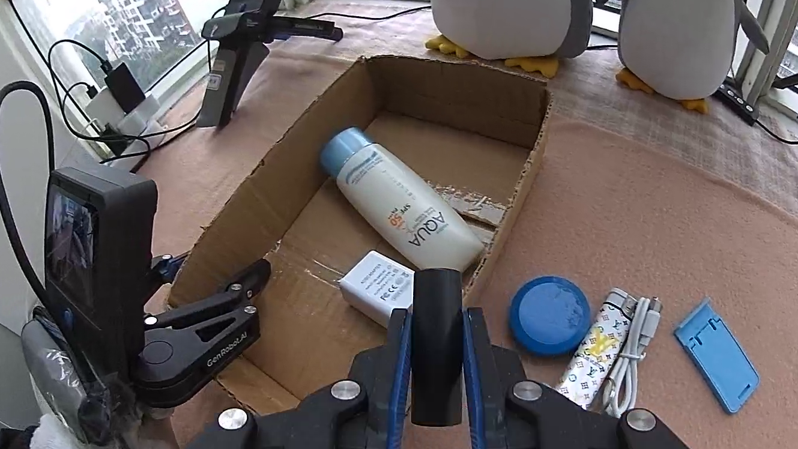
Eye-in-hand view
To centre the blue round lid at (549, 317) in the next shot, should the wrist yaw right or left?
right

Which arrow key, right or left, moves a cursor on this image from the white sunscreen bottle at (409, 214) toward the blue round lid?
right

